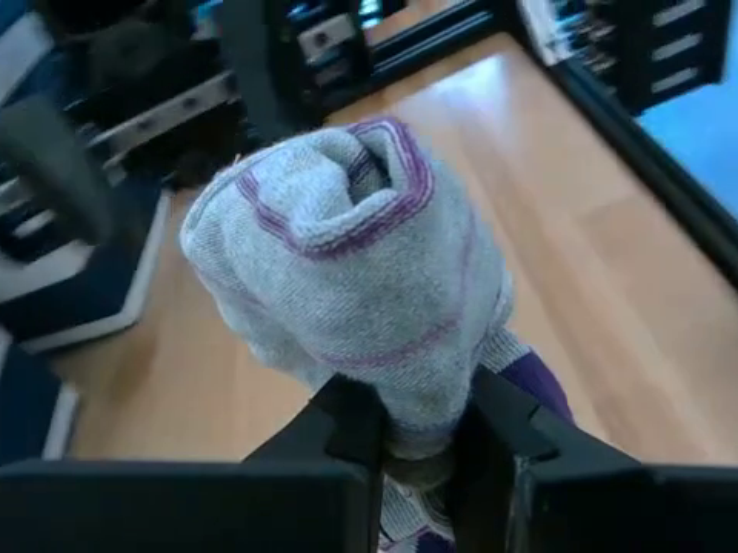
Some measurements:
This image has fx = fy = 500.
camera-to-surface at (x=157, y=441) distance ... 40.2 cm
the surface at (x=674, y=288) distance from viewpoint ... 32.5 cm
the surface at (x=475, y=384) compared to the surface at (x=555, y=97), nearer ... the surface at (x=475, y=384)
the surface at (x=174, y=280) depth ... 53.7 cm
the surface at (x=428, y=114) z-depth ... 55.8 cm
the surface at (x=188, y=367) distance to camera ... 44.4 cm
